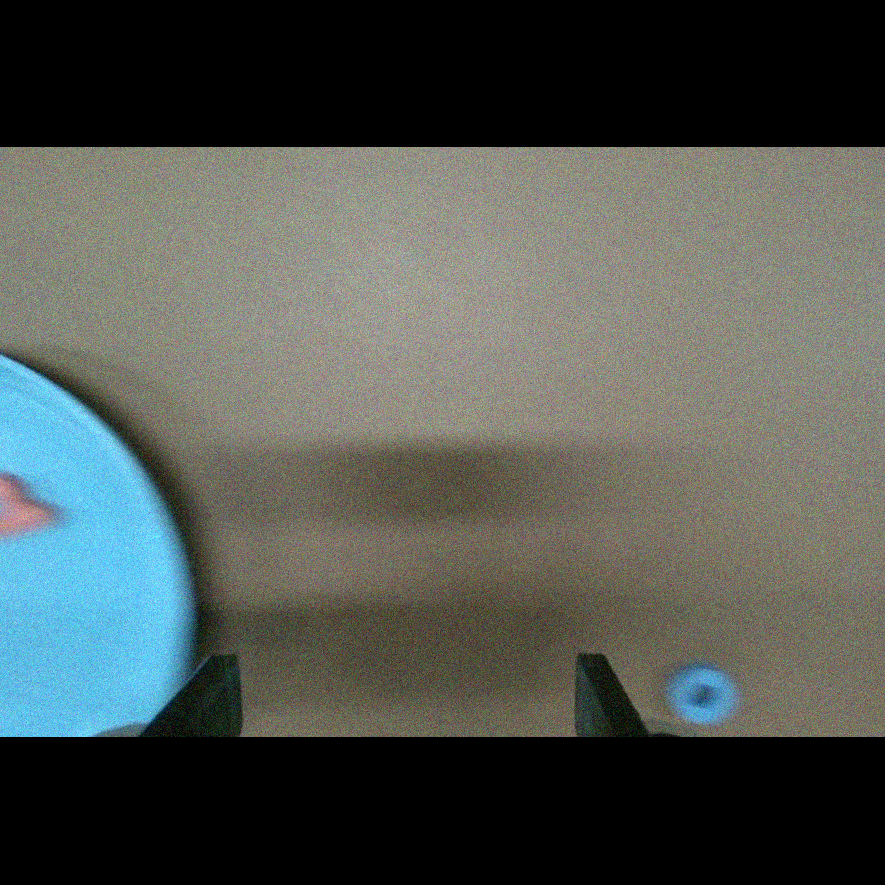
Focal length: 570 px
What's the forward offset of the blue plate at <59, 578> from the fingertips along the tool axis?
about 5.7 centimetres
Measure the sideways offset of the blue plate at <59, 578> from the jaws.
left 14.1 centimetres
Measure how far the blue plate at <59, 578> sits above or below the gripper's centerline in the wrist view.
up 0.7 centimetres
